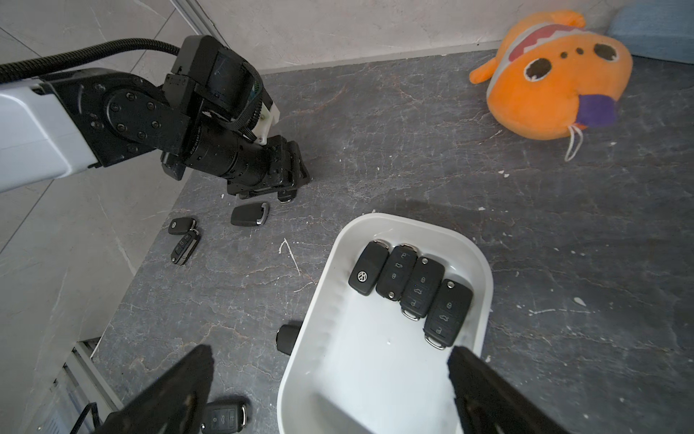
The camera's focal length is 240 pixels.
how far is the white rounded plastic storage box at (364, 380) off the gripper centerline, left or right in cm? Answer in a sentence.
Centering the tool tip on the white rounded plastic storage box at (364, 380) calls for a sideways translation of 3.5 cm to the right.
Is the black car key at (374, 255) to the gripper's left or to its right? Answer in a sentence.
In the photo, the black car key at (374, 255) is found to the right of the gripper.
The white rounded plastic storage box at (364, 380) — how far ahead of the fingertips along the approach axis in cm? Answer in a sentence.
For the fingertips to be even with the white rounded plastic storage box at (364, 380), the arm must advance 11.1 cm.
Camera frame question: should the TCP go up or down to point at the white rounded plastic storage box at (364, 380)? Answer in a sentence.
Going by the hand-eye camera, the hand must shift toward the white rounded plastic storage box at (364, 380) down.
